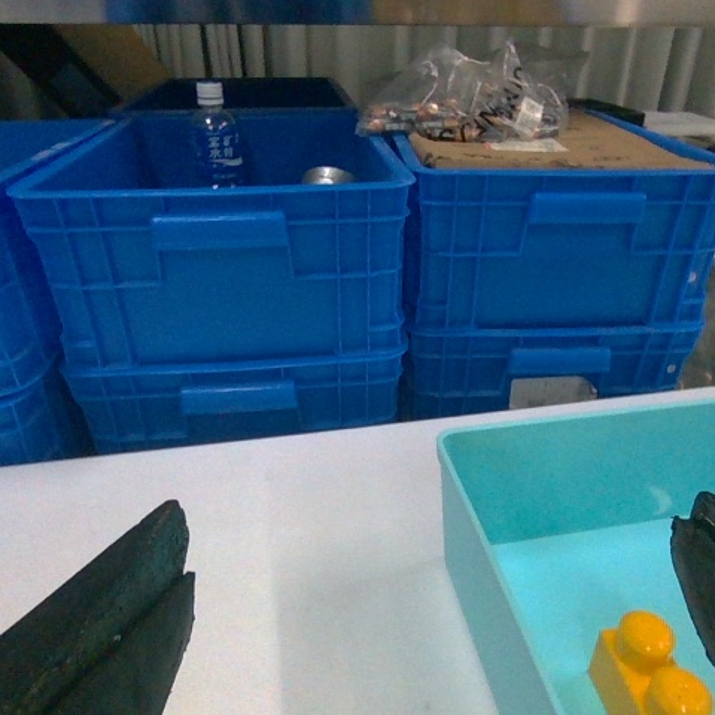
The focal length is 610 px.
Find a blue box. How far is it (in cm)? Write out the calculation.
Pixel: (169, 268)
Edge pixels: (37, 245), (401, 228)
Apparent size = √((401 - 37)² + (245 - 228)²) = 364 px
True size ≈ 29.2 cm
Depth = focal length × true size / apparent size = 610 × 29.2 / 364 = 48.9 cm
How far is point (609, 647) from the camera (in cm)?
30.5
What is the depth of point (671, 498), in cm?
43.1
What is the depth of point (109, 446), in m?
0.581
